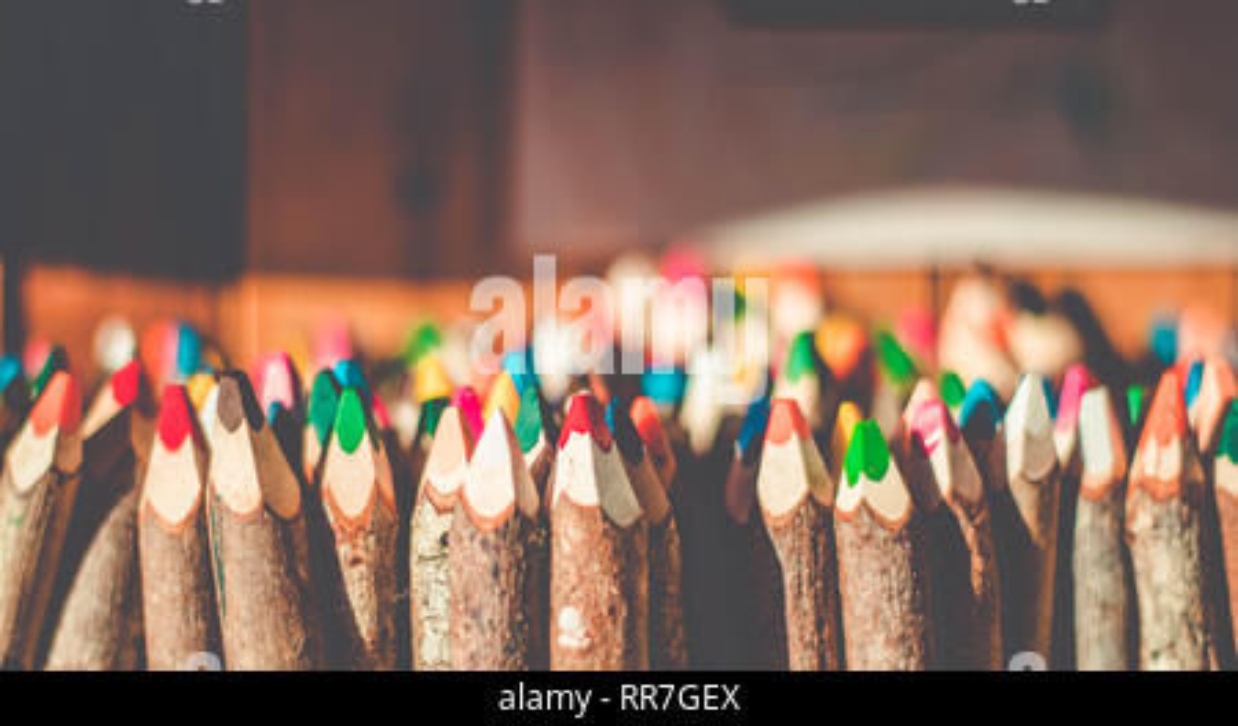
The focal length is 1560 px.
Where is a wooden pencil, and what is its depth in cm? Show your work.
Position in the image: (105, 537)
Edge pixels: (86, 669), (133, 361)
Size in pixels = sqrt((133 - 86)^2 + (669 - 361)^2) = 312 px
True size ≈ 4.6 cm
Depth = focal length * true size / size in pixels = 1560 * 4.6 / 312 = 23.0 cm
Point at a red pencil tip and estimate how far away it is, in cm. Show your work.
Position in the image: (1167, 411)
Edge pixels: (1159, 444), (1173, 369)
Size in pixels = sqrt((1173 - 1159)^2 + (444 - 369)^2) = 76 px
True size ≈ 1.1 cm
Depth = focal length * true size / size in pixels = 1560 * 1.1 / 76 = 22.6 cm
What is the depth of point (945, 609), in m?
0.228
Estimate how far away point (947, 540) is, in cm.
22.6
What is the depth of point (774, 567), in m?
0.227
